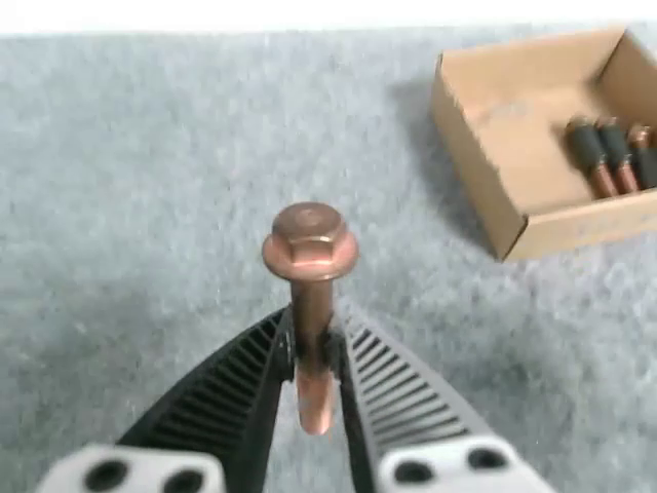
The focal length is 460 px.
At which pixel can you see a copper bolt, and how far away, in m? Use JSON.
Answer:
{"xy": [309, 277], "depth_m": 0.105}

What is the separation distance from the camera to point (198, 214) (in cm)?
34.6

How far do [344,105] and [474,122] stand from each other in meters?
0.112

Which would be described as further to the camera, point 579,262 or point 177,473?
point 579,262

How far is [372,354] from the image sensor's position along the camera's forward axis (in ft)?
0.348

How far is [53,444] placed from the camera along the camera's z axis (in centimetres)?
25.7

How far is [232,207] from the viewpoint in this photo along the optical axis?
348mm

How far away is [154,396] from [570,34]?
1.297 feet

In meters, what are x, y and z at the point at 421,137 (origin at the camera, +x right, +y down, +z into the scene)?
(0.076, -0.089, 0.383)

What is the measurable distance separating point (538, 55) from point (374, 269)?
0.223 meters

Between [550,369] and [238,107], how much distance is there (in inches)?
12.51

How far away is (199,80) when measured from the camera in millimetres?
431

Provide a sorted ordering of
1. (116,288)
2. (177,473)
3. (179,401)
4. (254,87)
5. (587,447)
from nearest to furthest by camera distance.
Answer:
(177,473) → (179,401) → (587,447) → (116,288) → (254,87)

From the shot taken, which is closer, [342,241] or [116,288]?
[342,241]

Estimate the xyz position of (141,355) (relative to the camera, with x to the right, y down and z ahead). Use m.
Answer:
(-0.115, 0.068, 0.285)

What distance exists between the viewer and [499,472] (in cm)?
7.2

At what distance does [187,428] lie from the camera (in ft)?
0.285

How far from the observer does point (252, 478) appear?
86 mm
